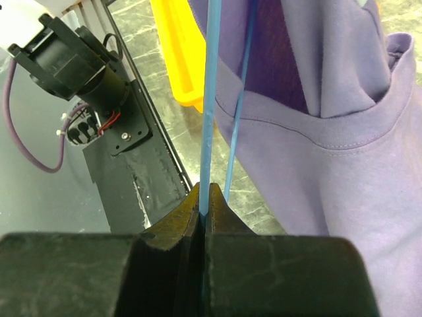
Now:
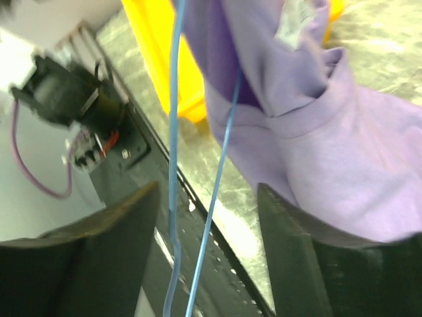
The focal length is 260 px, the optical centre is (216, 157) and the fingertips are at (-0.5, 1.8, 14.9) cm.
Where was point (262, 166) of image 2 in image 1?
[278, 174]
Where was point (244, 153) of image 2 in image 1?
[257, 155]
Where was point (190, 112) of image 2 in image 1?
[199, 103]
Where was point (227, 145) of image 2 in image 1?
[236, 142]
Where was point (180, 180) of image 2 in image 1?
[179, 171]
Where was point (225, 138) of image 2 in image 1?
[234, 132]
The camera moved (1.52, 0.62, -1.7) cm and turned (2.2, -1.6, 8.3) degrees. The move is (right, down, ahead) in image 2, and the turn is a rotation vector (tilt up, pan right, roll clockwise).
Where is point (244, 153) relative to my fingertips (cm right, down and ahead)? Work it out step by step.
Match in image 1: (257, 155)
Lens distortion: small
Corrected for the turn = (257, 155) rotated by (-2.2, 1.6, -8.3) degrees = (264, 159)
Shift in x = 264 - 244 = 20 px
Pixels from centre = 264 - 216 = 48 px
Depth = (focal length * move right - pixels from centre * move ahead) / shift = (260 * 1.52 - 48 * (-1.7)) / 20 = (395.2 - (-81.6)) / 20 = 476.8 / 20 = 23.8 cm
Right of the camera = (x - centre x) * depth / focal length = (244 - 216) * 23.8 / 260 = 2.6 cm
Down from the camera = (y - centre y) * depth / focal length = (153 - 157) * 23.8 / 260 = -0.4 cm
From the fingertips = (right, down, depth) - fingertips = (2.6, -0.4, 23.8) - (-0.5, 1.8, 14.9) = (3.1, -2.2, 8.9) cm
Between the fingers? no
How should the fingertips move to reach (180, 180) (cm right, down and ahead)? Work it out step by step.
Match in image 1: (179, 171)
Lens distortion: small
Corrected for the turn = (179, 171) rotated by (-2.2, 1.6, -8.3) degrees = (189, 186)
Shift in x = 189 - 180 = 9 px, too small to triangulate
Depth by eye ≈ 36.7 cm
Right of the camera = (x - centre x) * depth / focal length = (180 - 216) * 36.7 / 260 = -5.1 cm
Down from the camera = (y - centre y) * depth / focal length = (180 - 157) * 36.7 / 260 = 3.2 cm
From the fingertips = (right, down, depth) - fingertips = (-5.1, 3.2, 36.7) - (-0.5, 1.8, 14.9) = (-4.6, 1.4, 21.8) cm
Between the fingers? no
